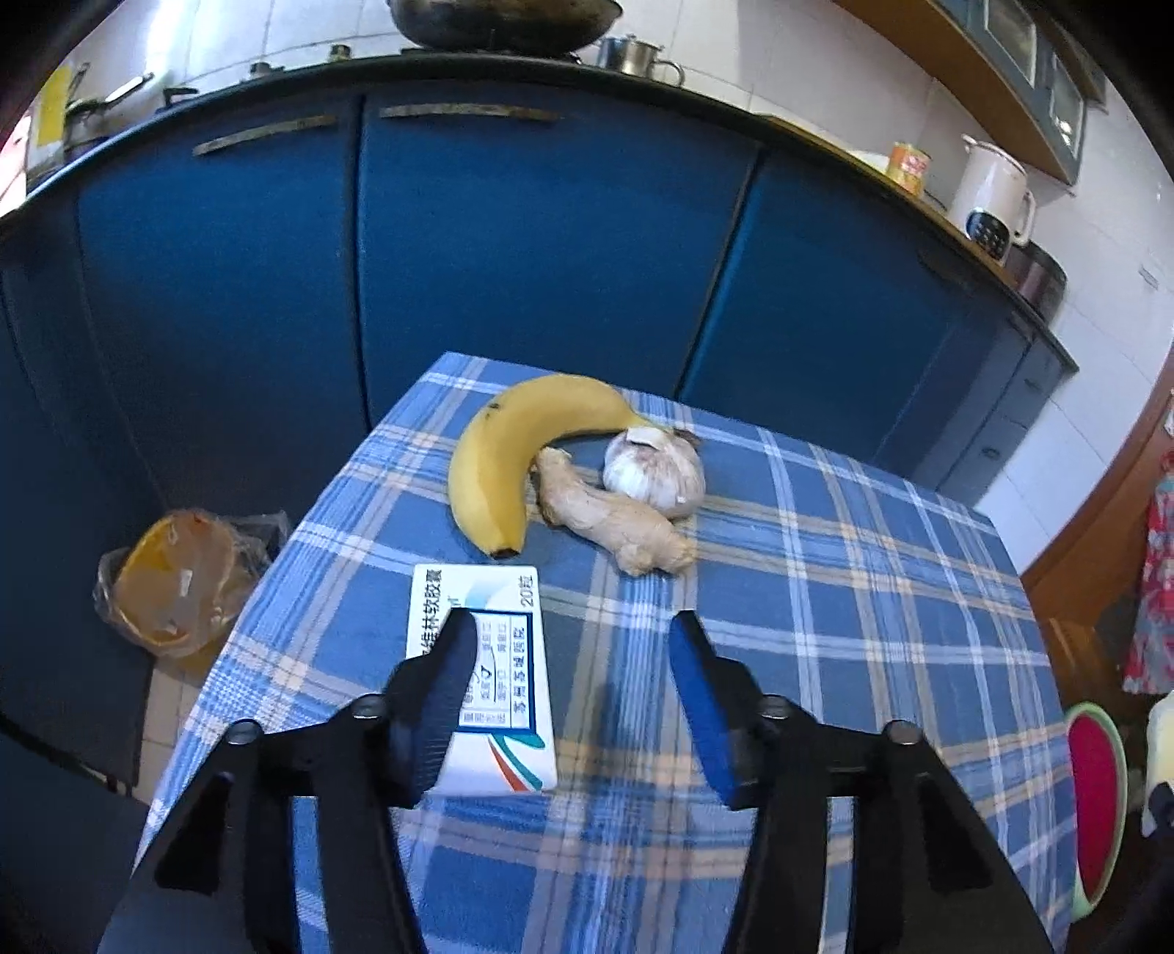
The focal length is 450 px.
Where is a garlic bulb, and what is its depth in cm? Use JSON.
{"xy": [656, 470], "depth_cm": 22.1}
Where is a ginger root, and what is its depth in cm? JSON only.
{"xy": [608, 517], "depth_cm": 20.8}
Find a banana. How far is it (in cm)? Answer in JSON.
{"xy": [507, 448], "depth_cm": 21.4}
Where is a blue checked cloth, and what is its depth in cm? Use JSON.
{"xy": [843, 587], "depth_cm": 22.6}
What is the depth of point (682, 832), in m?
0.13
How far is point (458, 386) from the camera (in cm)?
29.9
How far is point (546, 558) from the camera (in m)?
0.21
